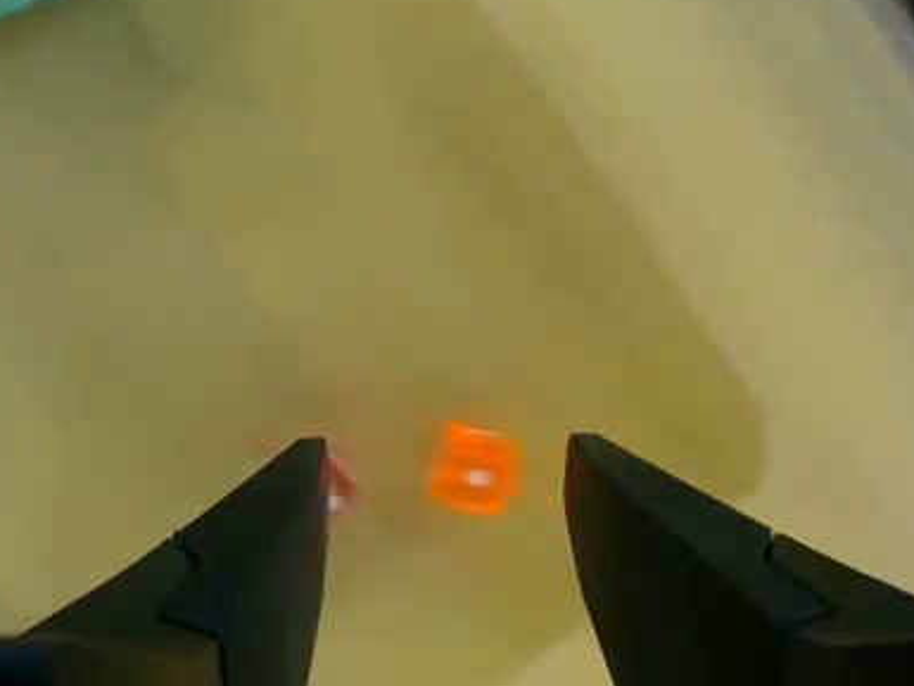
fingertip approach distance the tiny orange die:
4.4 cm
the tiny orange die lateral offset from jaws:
right 0.5 cm
